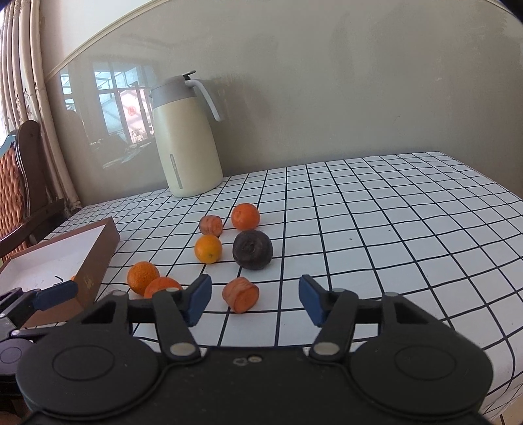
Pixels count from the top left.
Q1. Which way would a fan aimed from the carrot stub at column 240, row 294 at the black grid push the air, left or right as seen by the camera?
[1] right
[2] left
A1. [1]

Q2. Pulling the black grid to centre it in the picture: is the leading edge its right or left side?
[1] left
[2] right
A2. [1]

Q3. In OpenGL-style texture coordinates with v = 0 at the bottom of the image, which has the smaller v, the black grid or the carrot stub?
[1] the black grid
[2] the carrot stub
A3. [2]

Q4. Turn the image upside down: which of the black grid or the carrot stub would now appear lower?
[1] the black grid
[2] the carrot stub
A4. [1]

